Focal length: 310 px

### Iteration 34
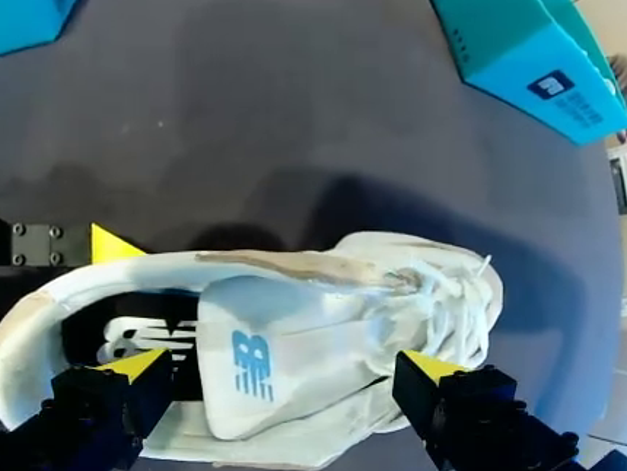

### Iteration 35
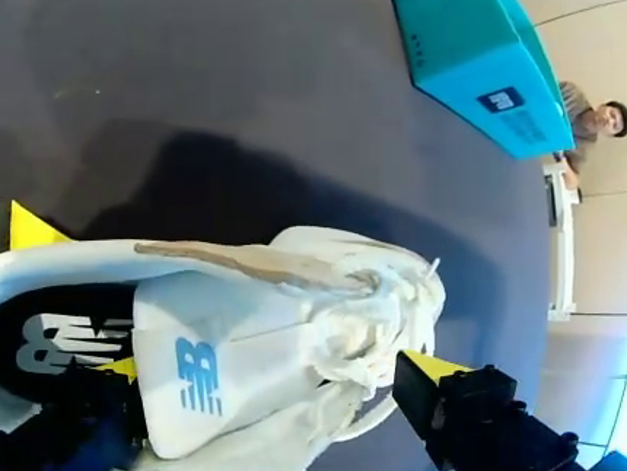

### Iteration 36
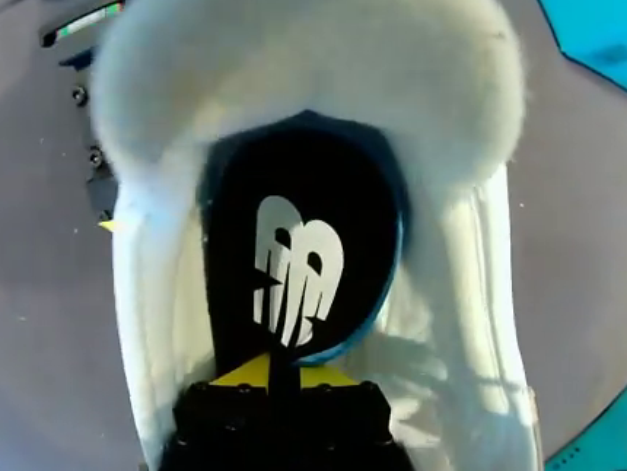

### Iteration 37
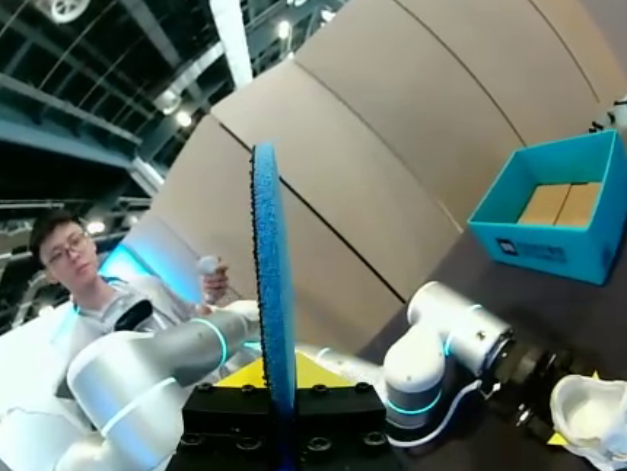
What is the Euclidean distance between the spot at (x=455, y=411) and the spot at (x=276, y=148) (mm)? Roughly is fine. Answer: 1456 millimetres
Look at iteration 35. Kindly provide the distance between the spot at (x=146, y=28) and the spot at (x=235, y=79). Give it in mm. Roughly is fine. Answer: 76 millimetres
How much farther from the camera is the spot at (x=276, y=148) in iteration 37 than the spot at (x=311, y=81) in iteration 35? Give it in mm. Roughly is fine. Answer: 1369 millimetres
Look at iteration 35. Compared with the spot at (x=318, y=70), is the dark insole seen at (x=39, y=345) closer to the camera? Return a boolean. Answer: True
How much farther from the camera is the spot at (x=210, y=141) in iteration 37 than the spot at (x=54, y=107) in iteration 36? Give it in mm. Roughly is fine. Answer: 1452 millimetres
